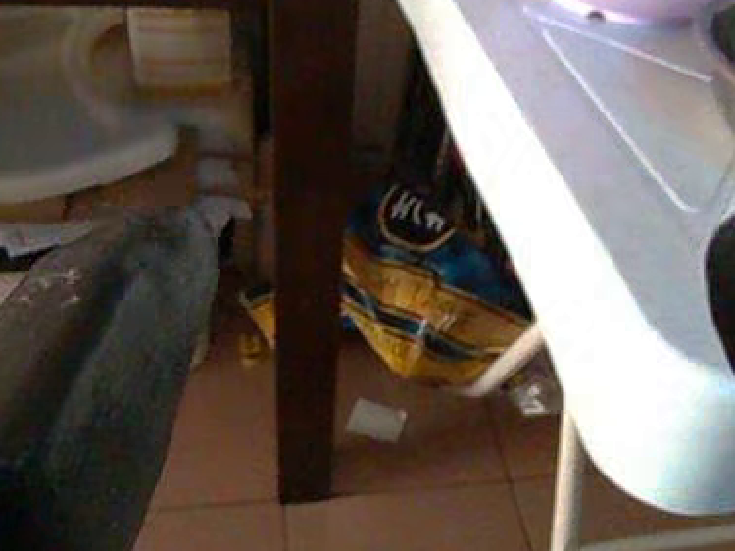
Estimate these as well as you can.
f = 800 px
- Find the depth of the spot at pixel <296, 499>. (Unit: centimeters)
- 94.8 cm
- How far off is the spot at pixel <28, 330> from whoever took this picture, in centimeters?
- 6.9 cm
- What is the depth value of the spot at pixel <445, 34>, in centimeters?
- 33.8 cm
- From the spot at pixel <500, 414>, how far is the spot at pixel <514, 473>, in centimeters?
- 8.6 cm
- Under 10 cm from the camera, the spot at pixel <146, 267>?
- Yep
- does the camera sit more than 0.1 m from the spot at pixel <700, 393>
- Yep
